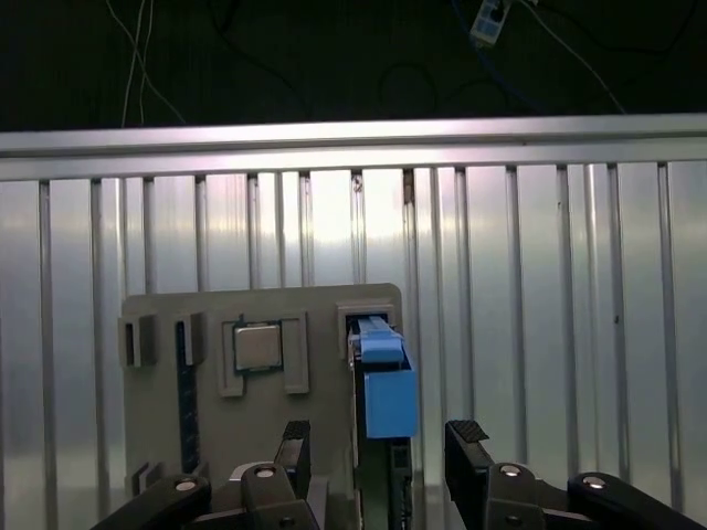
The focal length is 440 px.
Measured across, the CPU chip comes to 3 centimeters.
Relative to the camera, the upright disk sits at a depth of 17 centimeters.
The estimated depth of the grey holder from the camera is 32 centimeters.
